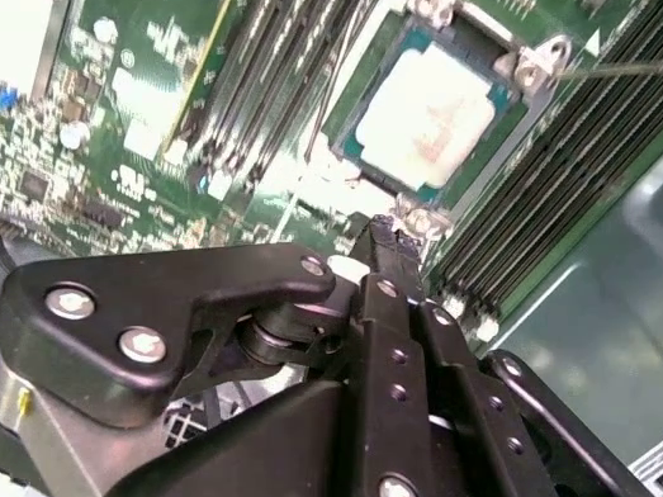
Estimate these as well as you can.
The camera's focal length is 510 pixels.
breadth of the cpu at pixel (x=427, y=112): 4.3 cm
